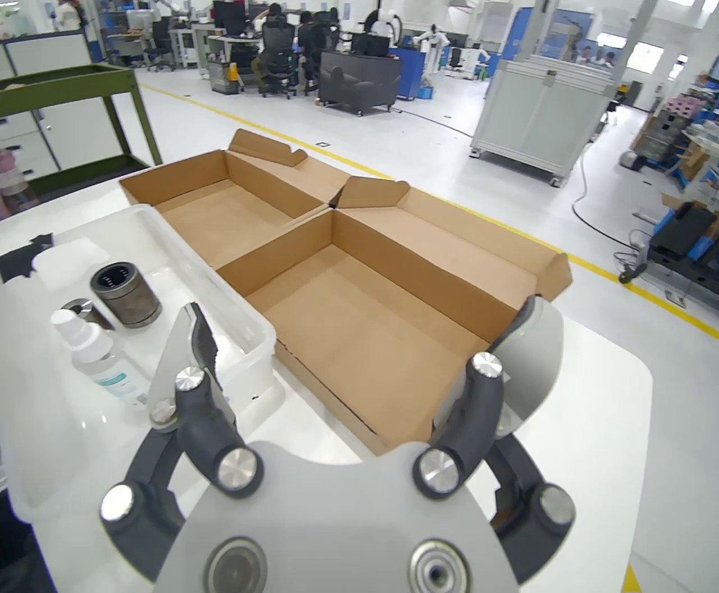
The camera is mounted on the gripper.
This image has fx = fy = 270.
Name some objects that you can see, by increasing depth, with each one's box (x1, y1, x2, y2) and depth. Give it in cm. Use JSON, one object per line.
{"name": "clear spray bottle", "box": [50, 309, 150, 411], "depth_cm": 20.7}
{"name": "metal cylindrical bearing", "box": [61, 298, 114, 330], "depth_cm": 29.5}
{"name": "metal cylindrical bearing", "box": [90, 262, 162, 329], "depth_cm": 29.6}
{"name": "open brown cardboard box", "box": [219, 177, 571, 454], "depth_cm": 39.5}
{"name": "open brown cardboard box", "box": [120, 130, 350, 268], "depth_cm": 54.1}
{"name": "white cabinet", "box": [40, 98, 122, 169], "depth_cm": 147.4}
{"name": "computer monitor", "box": [351, 33, 390, 57], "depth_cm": 327.8}
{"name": "black office chair", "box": [304, 23, 328, 96], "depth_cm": 365.9}
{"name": "computer monitor", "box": [213, 0, 247, 36], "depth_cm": 369.4}
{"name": "black office chair", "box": [260, 22, 297, 99], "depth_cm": 376.4}
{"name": "black office chair", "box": [145, 17, 176, 71], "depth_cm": 465.3}
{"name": "black office chair", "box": [447, 47, 462, 72], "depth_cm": 629.9}

